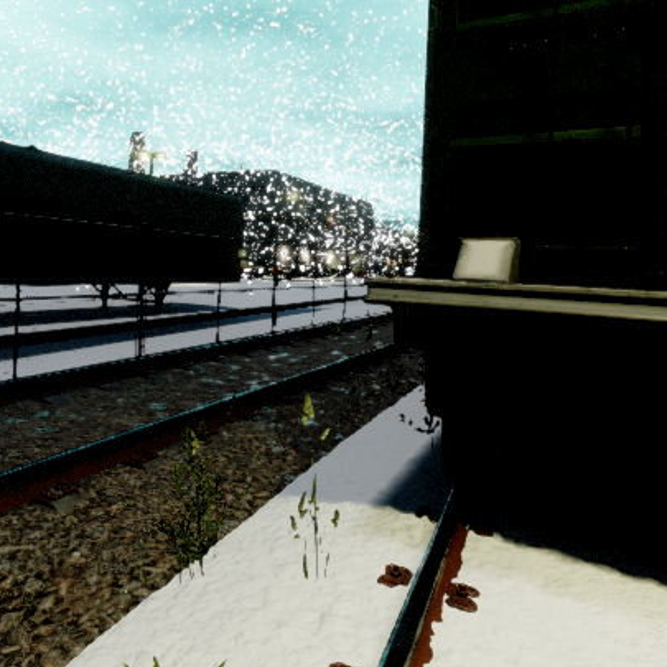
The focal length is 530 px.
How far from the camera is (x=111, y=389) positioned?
5.94 m

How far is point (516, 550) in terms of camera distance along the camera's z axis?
3060mm

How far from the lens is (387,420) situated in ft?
18.4

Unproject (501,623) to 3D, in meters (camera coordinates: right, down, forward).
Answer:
(0.68, 1.16, 2.41)

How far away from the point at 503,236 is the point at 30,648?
3002 mm

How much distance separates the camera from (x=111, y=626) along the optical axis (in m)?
2.45

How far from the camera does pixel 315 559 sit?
2.85m

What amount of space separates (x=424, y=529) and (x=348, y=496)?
2.12ft

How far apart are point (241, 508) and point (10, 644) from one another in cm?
153

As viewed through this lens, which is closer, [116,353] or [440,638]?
[440,638]

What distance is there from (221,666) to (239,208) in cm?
1599

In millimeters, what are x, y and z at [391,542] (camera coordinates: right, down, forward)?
(287, 1066, 2971)

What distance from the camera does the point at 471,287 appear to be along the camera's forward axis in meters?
2.71

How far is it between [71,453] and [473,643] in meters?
2.58

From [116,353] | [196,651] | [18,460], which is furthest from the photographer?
[116,353]

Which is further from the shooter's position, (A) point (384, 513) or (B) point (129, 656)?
(A) point (384, 513)

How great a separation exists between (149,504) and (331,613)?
154cm

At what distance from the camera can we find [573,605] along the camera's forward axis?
2.60 metres

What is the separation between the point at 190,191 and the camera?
14.6m

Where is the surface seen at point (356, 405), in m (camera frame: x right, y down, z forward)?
(0.24, 0.76, 6.14)

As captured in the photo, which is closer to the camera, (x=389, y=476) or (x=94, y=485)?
(x=94, y=485)

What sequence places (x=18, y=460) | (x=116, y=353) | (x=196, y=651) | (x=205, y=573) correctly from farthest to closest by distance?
1. (x=116, y=353)
2. (x=18, y=460)
3. (x=205, y=573)
4. (x=196, y=651)

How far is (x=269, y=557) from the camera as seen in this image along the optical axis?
9.52 ft
